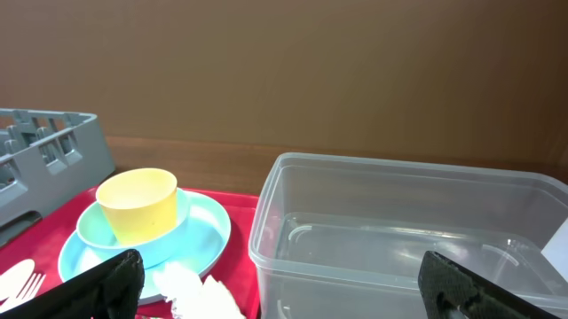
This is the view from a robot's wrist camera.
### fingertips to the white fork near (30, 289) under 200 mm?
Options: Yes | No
No

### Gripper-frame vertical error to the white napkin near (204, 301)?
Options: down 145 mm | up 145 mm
down 145 mm

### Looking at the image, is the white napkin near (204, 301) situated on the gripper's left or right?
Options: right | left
left

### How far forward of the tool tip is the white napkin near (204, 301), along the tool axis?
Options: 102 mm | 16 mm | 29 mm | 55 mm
102 mm

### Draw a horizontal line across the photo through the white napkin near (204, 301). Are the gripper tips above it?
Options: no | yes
yes

